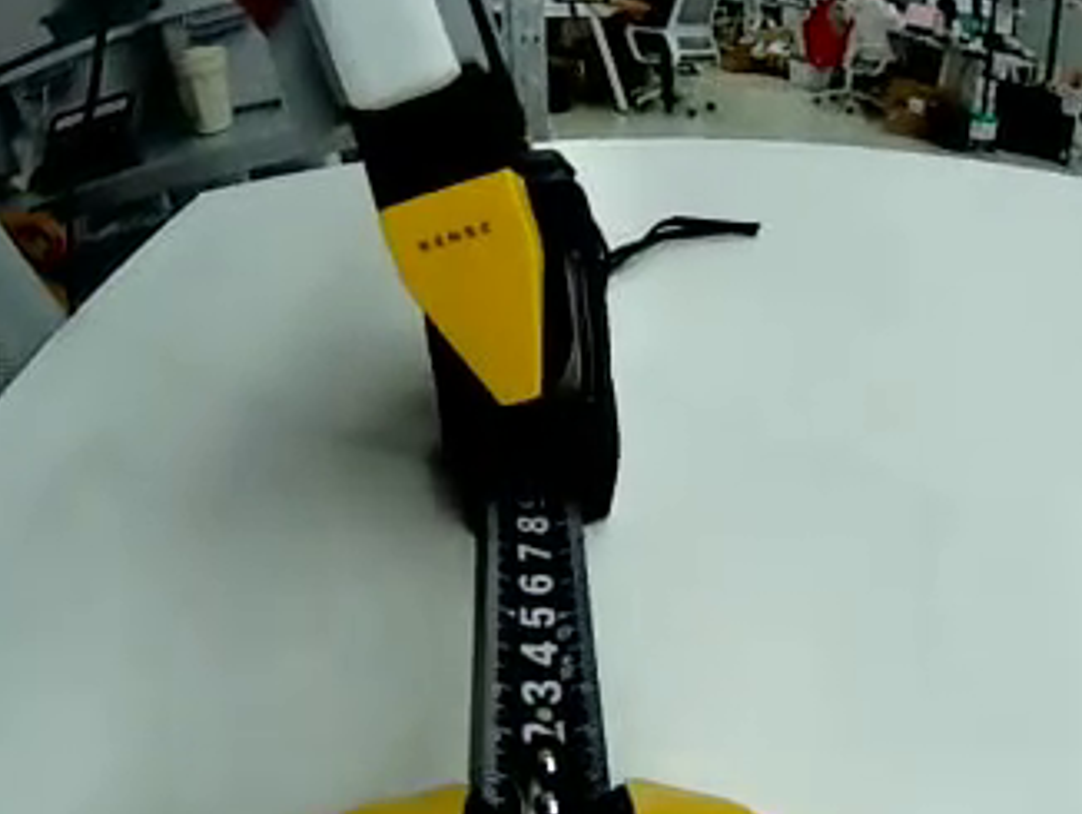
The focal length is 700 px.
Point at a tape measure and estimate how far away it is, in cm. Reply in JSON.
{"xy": [539, 765], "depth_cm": 11.6}
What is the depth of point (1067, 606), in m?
0.154
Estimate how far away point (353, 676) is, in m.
0.153
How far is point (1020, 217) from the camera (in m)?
0.415
